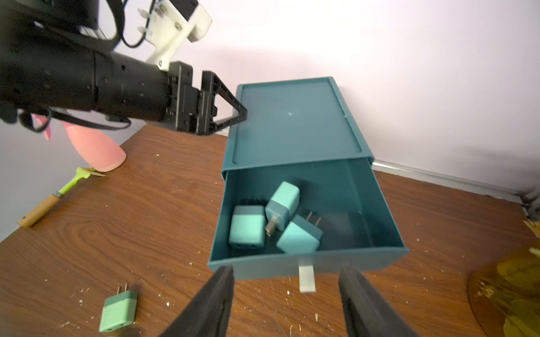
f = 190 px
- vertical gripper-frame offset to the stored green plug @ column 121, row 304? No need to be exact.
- 255 millimetres down
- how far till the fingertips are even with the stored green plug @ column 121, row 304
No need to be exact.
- 130 millimetres
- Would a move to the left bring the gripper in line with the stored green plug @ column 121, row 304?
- Yes
